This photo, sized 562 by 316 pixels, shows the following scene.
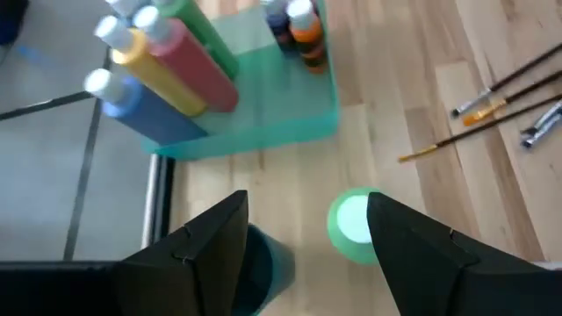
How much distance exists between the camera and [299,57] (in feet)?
1.36

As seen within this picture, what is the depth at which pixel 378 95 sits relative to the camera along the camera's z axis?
1.176 ft

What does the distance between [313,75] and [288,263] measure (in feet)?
0.83

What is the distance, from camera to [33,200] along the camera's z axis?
5.698 feet

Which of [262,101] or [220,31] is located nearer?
[262,101]

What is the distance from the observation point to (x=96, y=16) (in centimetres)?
217.5

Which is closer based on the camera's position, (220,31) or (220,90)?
(220,90)

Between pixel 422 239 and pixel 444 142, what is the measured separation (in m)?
0.28

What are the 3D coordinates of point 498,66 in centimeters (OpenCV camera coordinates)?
(24.7, -10.9, 32.3)

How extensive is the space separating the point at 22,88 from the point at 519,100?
2975 mm

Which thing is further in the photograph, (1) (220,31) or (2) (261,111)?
(1) (220,31)

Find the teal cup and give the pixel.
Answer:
[262, 272]

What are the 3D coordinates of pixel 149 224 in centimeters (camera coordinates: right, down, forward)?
(-18.1, 8.6, 38.4)

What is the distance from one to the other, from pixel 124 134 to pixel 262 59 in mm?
1525

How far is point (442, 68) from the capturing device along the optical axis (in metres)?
0.34

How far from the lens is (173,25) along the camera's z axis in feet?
0.98

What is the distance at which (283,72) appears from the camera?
41.6 cm

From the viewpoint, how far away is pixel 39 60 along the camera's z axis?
222.3 centimetres
